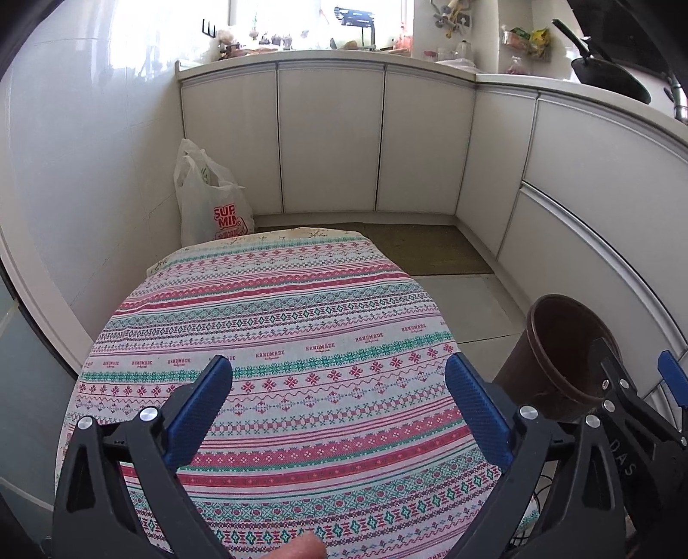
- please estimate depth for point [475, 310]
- Approximately 79.8 centimetres
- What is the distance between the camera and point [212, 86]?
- Approximately 71.5 centimetres
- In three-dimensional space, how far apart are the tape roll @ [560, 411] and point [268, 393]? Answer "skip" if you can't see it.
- skip
